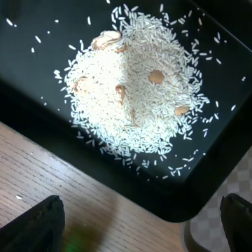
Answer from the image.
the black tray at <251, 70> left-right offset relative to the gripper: 10.9 centimetres to the right.
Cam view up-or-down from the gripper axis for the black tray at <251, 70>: Up.
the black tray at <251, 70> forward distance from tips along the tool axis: 15.3 centimetres.
